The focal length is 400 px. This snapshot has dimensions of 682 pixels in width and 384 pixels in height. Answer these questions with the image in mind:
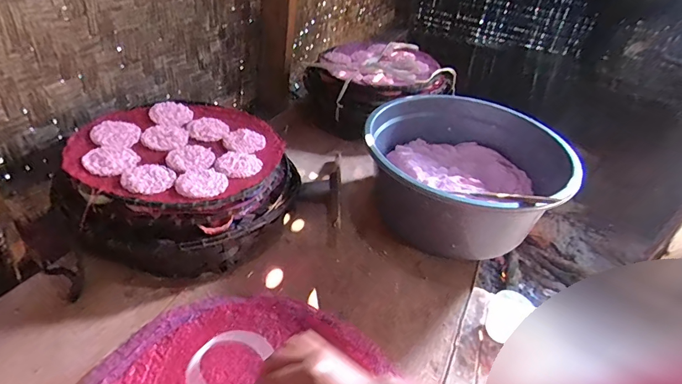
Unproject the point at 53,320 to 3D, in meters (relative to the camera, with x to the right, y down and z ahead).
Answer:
(-0.425, 0.189, 0.592)

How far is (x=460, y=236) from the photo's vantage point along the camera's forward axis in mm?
734

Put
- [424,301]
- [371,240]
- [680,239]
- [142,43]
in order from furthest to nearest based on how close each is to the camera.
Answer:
1. [680,239]
2. [142,43]
3. [371,240]
4. [424,301]

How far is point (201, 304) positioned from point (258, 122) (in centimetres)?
40.4

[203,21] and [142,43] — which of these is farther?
[203,21]

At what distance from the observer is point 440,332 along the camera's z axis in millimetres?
649

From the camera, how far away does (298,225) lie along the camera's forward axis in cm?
81.2

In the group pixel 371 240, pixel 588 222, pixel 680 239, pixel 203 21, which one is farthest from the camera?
pixel 588 222

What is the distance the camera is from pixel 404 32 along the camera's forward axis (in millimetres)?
2381

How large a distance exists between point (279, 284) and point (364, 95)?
57.9 cm

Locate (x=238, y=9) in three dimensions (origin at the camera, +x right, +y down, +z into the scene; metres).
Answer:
(-0.283, -0.504, 1.106)

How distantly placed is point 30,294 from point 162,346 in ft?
0.80

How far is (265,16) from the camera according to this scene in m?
1.20

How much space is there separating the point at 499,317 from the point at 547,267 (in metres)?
0.80

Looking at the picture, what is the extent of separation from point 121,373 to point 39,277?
0.25 m

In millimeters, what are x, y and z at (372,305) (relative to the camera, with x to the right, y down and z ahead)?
(54, 191, 677)

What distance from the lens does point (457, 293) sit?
70.9 centimetres

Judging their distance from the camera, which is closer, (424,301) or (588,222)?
(424,301)

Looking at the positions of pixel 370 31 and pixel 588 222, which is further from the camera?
pixel 588 222

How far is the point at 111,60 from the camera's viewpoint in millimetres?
832

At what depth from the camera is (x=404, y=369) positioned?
1.934 ft

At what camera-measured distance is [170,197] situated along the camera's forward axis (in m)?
0.63

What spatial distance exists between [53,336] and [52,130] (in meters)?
0.41
